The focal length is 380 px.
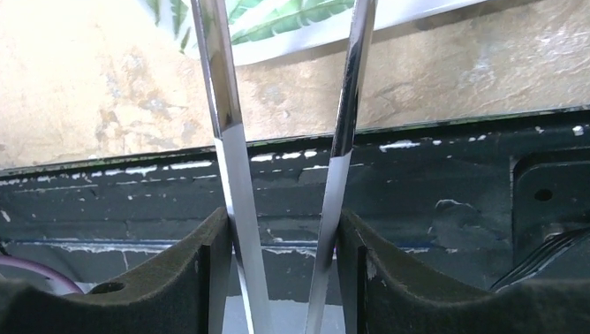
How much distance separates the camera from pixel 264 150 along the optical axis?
0.202 metres

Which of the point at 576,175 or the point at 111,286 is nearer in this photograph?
the point at 111,286

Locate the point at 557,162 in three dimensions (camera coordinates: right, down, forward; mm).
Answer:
(106, -2, 155)

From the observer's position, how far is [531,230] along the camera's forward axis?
0.172 m

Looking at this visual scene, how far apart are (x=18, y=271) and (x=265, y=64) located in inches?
14.18

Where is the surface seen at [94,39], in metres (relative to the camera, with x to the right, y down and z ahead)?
(-0.102, -0.065, 0.193)

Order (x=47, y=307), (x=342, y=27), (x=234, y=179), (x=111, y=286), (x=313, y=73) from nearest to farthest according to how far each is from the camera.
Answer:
(x=47, y=307) < (x=111, y=286) < (x=234, y=179) < (x=342, y=27) < (x=313, y=73)

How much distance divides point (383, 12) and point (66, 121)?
20.0 cm

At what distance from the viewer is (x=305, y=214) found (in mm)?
211

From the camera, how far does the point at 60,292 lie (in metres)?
0.361

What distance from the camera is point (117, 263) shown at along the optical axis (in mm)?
294

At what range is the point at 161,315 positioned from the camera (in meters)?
0.063

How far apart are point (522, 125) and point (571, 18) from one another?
4.1cm

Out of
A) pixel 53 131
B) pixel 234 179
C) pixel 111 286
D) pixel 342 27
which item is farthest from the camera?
pixel 53 131

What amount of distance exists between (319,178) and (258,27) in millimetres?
78

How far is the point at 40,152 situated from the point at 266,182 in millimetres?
170

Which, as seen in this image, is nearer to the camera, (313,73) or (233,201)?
(233,201)

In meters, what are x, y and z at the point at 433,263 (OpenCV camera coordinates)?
(0.072, 0.051, 0.199)

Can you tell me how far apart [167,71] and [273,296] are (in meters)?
0.158

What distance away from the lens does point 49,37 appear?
0.658 feet

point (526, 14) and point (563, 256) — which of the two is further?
point (563, 256)

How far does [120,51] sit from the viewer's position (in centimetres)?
19.2

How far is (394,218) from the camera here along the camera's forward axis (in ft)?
0.636
